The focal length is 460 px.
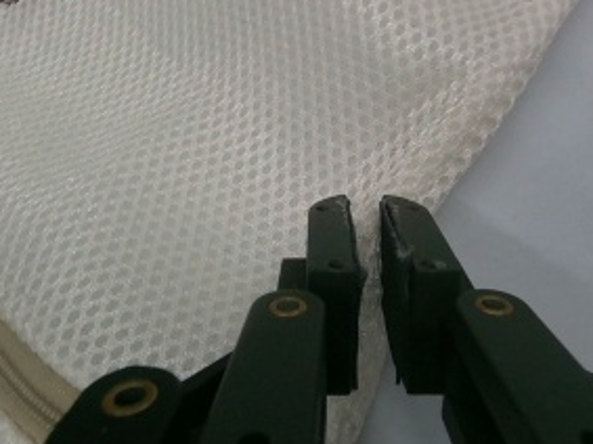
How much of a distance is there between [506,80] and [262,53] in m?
0.078

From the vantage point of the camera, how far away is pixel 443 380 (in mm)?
75

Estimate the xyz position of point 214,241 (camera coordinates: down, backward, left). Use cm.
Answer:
(0.5, -12.3, 2.1)

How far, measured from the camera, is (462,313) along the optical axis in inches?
2.63

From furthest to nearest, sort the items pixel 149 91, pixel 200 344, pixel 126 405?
pixel 149 91 → pixel 200 344 → pixel 126 405

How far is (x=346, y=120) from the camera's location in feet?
0.408

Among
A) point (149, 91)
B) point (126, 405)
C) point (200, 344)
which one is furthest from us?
point (149, 91)

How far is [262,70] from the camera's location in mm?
149

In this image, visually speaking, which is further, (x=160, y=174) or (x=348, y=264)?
(x=160, y=174)

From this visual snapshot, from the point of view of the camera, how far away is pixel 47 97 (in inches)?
7.02

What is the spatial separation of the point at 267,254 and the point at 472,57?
7.5 centimetres

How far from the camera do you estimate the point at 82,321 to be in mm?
121

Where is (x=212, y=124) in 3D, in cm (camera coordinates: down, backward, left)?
(-3.1, -14.7, 2.6)

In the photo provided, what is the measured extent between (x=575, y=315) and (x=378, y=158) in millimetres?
63

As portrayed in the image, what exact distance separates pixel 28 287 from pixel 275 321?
0.313ft

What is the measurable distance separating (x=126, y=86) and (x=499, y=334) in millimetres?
155

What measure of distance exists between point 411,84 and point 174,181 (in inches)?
2.89

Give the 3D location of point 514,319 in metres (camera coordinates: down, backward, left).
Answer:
(0.014, -0.064, -0.032)

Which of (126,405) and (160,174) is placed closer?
(126,405)

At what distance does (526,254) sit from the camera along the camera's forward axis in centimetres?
11.6

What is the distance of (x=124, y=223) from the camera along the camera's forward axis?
135mm

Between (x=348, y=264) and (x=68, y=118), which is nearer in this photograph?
(x=348, y=264)

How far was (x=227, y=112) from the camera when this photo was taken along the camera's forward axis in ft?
0.484
